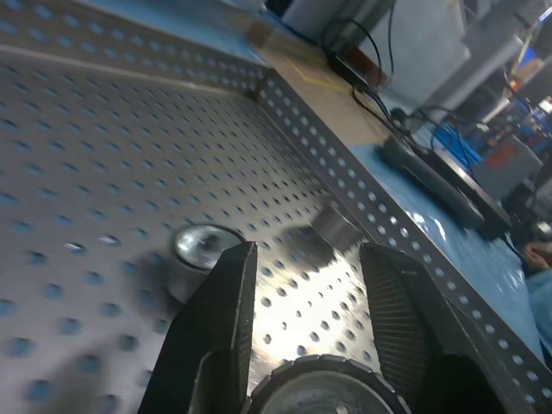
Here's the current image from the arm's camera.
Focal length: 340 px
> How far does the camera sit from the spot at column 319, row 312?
Roughly 20.9 cm from the viewpoint.
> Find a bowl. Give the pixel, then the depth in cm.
I can't spot any bowl.
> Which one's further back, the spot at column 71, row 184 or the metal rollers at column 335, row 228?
That would be the metal rollers at column 335, row 228.
